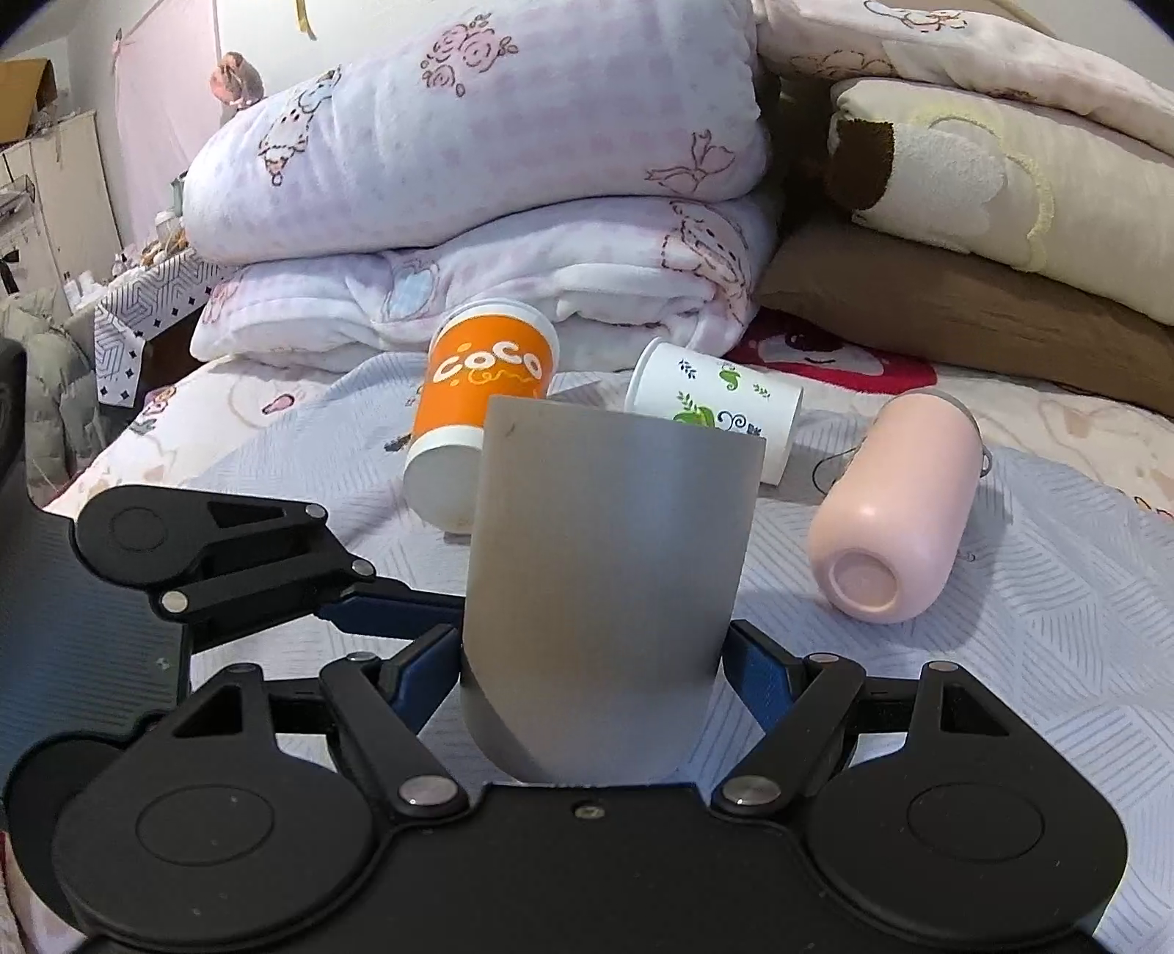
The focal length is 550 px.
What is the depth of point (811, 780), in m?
0.060
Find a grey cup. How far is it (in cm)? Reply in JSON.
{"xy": [610, 588], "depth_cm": 10.4}
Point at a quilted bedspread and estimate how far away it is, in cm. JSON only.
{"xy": [1028, 588], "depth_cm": 19.0}
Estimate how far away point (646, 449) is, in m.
0.098
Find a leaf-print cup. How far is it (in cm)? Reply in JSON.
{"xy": [716, 401], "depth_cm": 24.8}
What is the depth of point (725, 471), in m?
0.104
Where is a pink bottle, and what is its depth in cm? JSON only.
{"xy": [899, 511], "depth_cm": 17.4}
